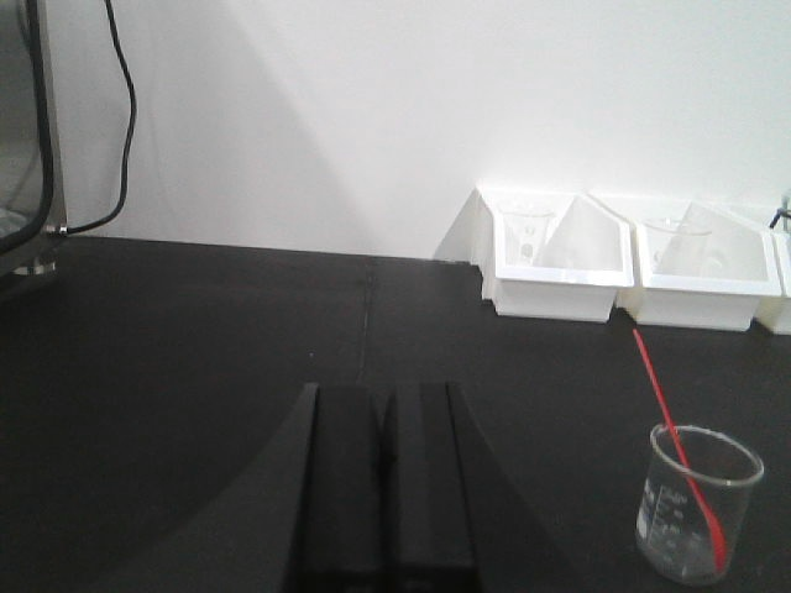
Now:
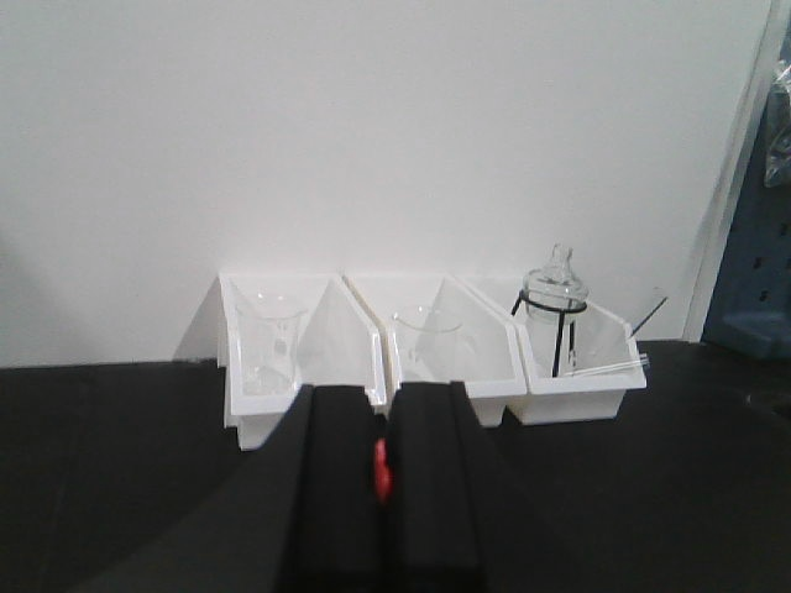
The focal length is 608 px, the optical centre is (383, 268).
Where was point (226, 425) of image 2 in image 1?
[484, 298]
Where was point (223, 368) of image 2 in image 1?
[475, 264]
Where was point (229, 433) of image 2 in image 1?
[486, 303]
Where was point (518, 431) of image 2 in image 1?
[768, 339]
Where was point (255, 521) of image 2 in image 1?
on the gripper
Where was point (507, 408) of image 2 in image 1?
[755, 316]
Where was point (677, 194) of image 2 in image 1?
out of view
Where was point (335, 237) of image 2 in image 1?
[583, 157]
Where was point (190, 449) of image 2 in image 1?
[457, 309]
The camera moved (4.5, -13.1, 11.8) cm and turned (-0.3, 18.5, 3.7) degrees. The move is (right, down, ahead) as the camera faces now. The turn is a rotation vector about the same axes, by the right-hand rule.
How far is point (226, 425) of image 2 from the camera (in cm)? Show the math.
Match in image 1: (484, 298)
Lens distortion: small
Corrected for the turn = (484, 298) rotated by (0.3, -18.5, -3.7) degrees = (288, 295)
Disparity in y = 295 - 425 = -130 px
Pixels from centre = 295 - 268 = 27 px
Depth = (focal length · move down - pixels from centre · move ahead) / disparity = (608 · (-13.1) - 27 · 11.8) / (-130) = (-7964.8 - 318.6) / (-130) = -8283.4 / (-130) = 63.7 cm
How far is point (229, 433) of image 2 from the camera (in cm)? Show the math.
Match in image 1: (486, 303)
Lens distortion: small
Corrected for the turn = (486, 303) rotated by (0.3, -18.5, -3.7) degrees = (290, 299)
Disparity in y = 299 - 433 = -134 px
Pixels from centre = 299 - 268 = 31 px
Depth = (focal length · move down - pixels from centre · move ahead) / disparity = (608 · (-13.1) - 31 · 11.8) / (-134) = (-7964.8 - 365.8) / (-134) = -8330.6 / (-134) = 62.2 cm
